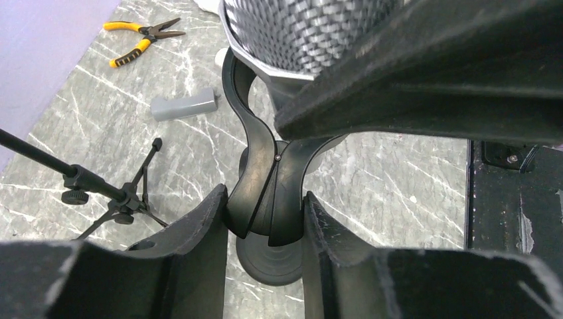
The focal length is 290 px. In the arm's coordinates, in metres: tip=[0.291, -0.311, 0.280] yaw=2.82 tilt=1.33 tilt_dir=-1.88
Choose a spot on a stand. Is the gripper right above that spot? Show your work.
Stand: pixel (83, 182)
Going straight down, the gripper lands at: (269, 194)
Error right in the image ≈ -0.197 m
Error up in the image ≈ 0.053 m
Image right, in the arm's axes = (cos(yaw), sin(yaw)) = (cos(2.82), sin(2.82)) = (-0.949, 0.316)
Image up, in the arm's axes = (-sin(yaw), cos(yaw)) = (-0.316, -0.949)
Move = error right × image right + error up × image up = -0.197 × (-0.949, 0.316) + 0.053 × (-0.316, -0.949) = (0.170, -0.113) m
Target = tip + move = (0.291, -0.311) + (0.170, -0.113) = (0.461, -0.424) m
Length of the move = √(0.170² + (-0.113)²) = 0.204 m
Lined up (within 0.02 m)? 0.204 ≥ 0.02, so no
